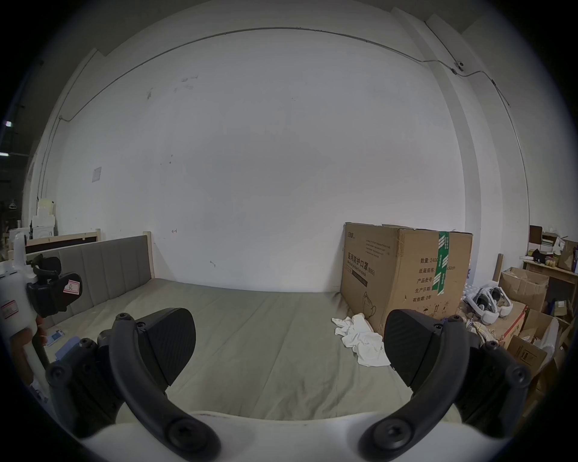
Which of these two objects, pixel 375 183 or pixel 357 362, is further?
pixel 375 183

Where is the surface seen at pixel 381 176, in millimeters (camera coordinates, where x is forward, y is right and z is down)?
(1120, 693, -413)

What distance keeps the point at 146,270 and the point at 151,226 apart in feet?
1.188

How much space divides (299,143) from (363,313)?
1130 mm

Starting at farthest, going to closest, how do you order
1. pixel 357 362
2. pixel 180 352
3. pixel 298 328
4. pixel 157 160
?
pixel 157 160, pixel 298 328, pixel 357 362, pixel 180 352

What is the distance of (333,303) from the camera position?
0.970 metres

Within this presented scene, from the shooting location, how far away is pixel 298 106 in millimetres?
1072

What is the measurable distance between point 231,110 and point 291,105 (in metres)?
0.459

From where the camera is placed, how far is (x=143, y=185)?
1092mm

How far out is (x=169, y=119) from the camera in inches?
41.39

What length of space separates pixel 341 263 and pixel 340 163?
705 mm

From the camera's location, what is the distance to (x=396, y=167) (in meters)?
1.116

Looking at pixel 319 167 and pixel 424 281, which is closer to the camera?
pixel 424 281

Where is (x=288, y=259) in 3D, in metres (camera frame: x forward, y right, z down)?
(1.157, -0.002, 0.189)

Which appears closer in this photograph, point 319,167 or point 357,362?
point 357,362

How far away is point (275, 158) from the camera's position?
3.617 ft

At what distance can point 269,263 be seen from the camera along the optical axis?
3.792 feet

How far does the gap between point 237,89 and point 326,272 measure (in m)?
1.623

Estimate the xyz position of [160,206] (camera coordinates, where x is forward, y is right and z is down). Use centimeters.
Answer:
(111.3, -102.4, -19.9)

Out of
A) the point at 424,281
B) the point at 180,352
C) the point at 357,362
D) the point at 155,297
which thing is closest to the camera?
the point at 180,352

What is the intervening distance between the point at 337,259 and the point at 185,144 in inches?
57.33

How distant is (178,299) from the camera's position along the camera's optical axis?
86.0 centimetres

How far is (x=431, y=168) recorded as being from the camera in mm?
1121
